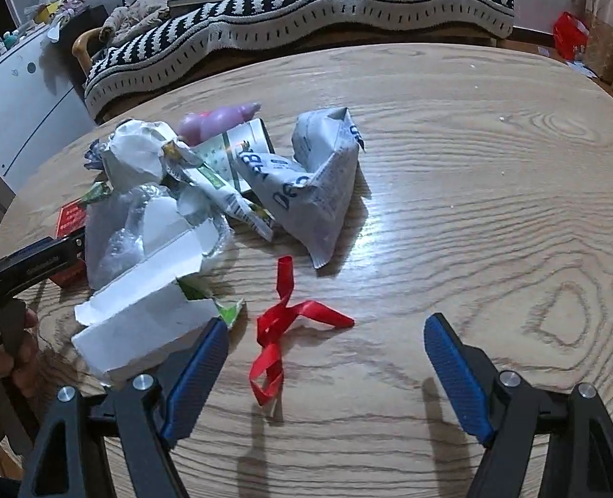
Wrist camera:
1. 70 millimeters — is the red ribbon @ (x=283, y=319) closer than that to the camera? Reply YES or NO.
NO
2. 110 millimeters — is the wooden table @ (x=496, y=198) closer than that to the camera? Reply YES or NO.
NO
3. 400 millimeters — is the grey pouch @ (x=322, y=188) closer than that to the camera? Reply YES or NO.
YES
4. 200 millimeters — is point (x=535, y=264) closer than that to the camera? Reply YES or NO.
YES
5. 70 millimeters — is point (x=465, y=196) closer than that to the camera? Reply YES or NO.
NO
